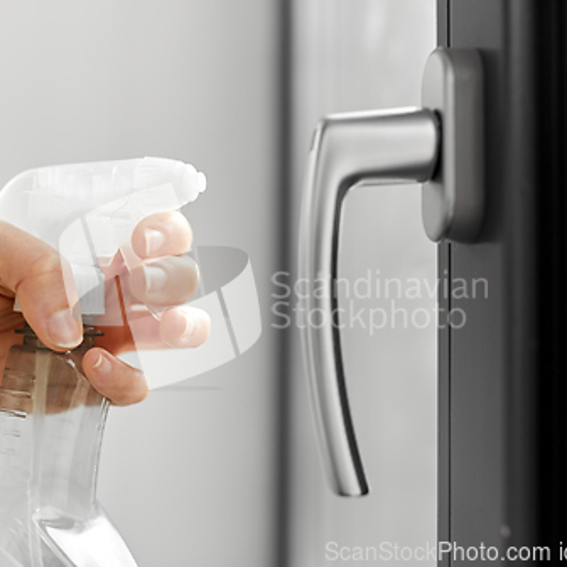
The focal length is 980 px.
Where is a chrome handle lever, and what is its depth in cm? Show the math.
Location: (400, 161)
Edge pixels: (329, 478), (441, 49)
Apparent size = sqrt((441 - 329)^2 + (478 - 49)^2) = 443 px
Real size: about 14.6 cm
Depth = focal length * real size / apparent size = 980 * 14.6 / 443 = 32.3 cm
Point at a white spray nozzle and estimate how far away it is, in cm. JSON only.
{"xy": [95, 211], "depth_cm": 39.7}
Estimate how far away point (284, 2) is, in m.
0.553
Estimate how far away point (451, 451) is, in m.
0.344
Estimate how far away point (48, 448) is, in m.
0.402
